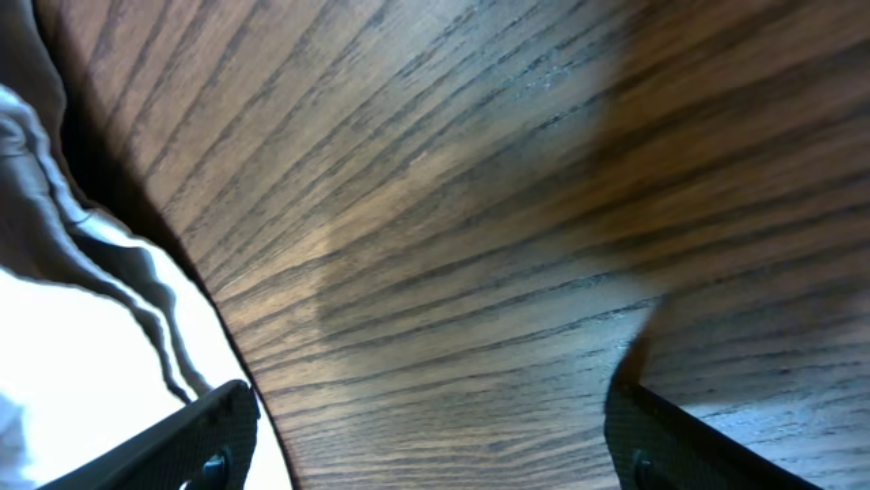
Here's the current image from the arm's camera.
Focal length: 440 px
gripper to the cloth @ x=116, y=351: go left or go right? left
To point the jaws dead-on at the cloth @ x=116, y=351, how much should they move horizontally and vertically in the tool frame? left by 4.2in and down by 0.9in
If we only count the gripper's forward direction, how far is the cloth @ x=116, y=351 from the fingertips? 1.8in
